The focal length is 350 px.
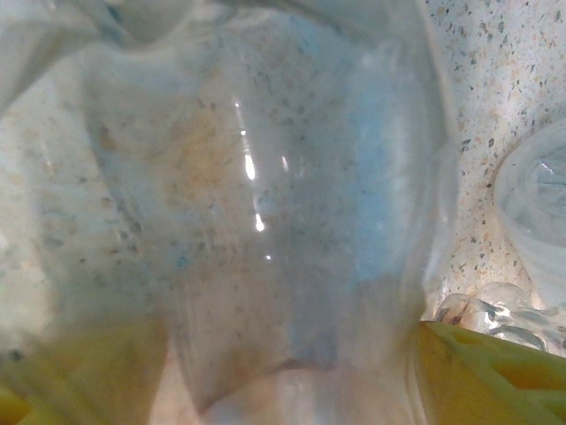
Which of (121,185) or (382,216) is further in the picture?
(382,216)

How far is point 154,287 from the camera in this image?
0.092m

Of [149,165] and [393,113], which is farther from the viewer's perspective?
[393,113]

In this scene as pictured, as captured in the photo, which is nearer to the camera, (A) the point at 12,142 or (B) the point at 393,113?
(A) the point at 12,142

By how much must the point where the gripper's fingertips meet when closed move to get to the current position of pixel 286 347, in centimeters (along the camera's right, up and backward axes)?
(0.0, -1.1, -2.3)

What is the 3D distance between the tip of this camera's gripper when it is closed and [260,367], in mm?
27

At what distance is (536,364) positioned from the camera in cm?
6.8

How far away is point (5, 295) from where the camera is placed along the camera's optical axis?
78mm

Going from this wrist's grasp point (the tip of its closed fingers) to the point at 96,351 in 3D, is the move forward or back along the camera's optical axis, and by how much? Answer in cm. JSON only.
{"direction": "back", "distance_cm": 2.3}

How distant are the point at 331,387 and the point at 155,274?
81mm

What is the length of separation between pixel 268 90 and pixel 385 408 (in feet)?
0.442

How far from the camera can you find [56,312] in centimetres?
8.3

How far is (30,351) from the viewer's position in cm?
8.3

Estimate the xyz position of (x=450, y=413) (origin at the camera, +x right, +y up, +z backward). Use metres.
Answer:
(0.036, -0.043, -0.073)

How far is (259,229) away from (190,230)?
0.020m

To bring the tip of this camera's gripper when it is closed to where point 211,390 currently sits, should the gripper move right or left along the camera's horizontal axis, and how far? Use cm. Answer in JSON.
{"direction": "left", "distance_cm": 2.3}

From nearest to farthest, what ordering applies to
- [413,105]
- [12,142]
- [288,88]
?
1. [12,142]
2. [288,88]
3. [413,105]

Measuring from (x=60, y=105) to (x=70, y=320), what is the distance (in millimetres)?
51

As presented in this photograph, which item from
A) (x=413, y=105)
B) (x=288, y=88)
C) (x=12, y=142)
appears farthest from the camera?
(x=413, y=105)

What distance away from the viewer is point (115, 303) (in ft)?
0.291

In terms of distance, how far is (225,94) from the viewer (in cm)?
9.0

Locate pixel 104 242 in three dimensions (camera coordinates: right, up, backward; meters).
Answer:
(-0.044, -0.007, -0.085)

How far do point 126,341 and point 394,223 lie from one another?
93 mm

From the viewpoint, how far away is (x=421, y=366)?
89 millimetres

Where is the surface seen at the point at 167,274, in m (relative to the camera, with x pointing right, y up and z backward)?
(-0.031, -0.017, -0.093)

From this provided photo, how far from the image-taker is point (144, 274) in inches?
3.57

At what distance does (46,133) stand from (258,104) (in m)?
0.051
